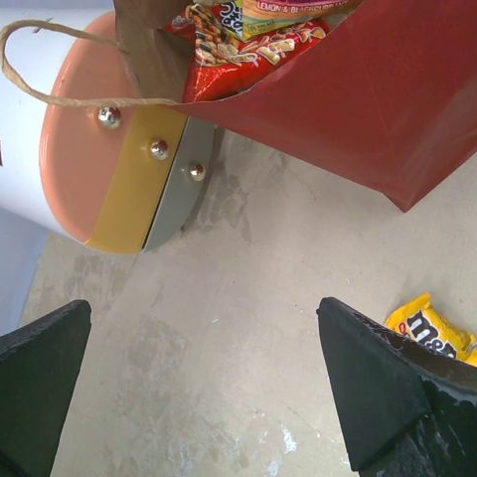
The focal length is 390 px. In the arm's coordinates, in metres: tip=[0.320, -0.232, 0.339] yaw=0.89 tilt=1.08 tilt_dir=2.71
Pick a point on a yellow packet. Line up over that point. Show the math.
Yellow packet: pixel (414, 320)
Going straight down, the gripper lands at: (334, 314)
Offset right in the image ≈ 0.080 m
Offset up in the image ≈ -0.007 m
Image right, in the arm's axes = (cos(yaw), sin(yaw)) = (cos(0.89), sin(0.89)) = (0.629, 0.777)
Image up, in the arm's axes = (-sin(yaw), cos(yaw)) = (-0.777, 0.629)
Move = offset right · image right + offset up · image up = 0.080 · (0.629, 0.777) + (-0.007) · (-0.777, 0.629) = (0.056, 0.058) m
Target = tip + move = (0.320, -0.232) + (0.056, 0.058) = (0.376, -0.174) m
Distance to move = √(0.056² + 0.058²) = 0.081 m
Lined up before the move (within 0.02 m)? 0.081 ≥ 0.02, so no
